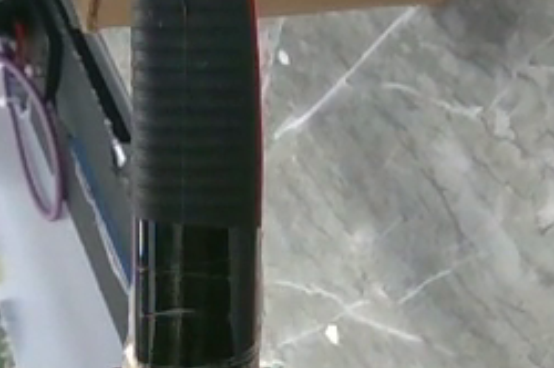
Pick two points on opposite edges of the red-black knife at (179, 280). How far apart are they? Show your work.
Real size ≈ 1.7 cm
Edge pixels: (134, 280), (260, 280)
Size in the image = 260 − 134 = 126 px
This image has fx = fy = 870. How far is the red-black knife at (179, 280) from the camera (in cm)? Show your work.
Depth = focal length × real size / size in the image = 870 × 1.7 / 126 = 11.7 cm
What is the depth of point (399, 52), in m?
0.267
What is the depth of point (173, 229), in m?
0.113
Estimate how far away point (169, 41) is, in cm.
11.1
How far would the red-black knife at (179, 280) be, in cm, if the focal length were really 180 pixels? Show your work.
Depth = focal length × real size / size in the image = 180 × 1.7 / 126 = 2.4 cm
